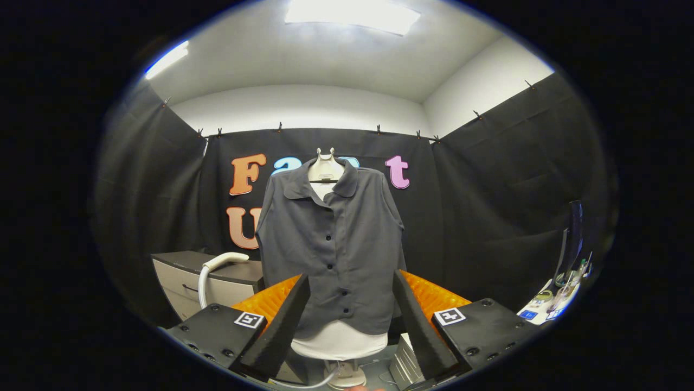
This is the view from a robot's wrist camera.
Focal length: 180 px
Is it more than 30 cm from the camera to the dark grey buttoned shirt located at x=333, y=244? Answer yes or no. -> Yes
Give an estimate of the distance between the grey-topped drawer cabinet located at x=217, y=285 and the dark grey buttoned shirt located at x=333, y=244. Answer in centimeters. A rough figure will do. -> 42 cm
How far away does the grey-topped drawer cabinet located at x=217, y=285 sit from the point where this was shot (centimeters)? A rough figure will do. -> 38 cm
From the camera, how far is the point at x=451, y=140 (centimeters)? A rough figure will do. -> 119 cm
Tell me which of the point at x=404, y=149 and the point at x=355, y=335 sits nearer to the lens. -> The point at x=355, y=335
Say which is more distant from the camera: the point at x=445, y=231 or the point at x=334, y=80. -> The point at x=334, y=80
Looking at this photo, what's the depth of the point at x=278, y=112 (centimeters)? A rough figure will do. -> 157 cm
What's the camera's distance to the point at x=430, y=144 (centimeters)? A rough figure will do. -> 136 cm
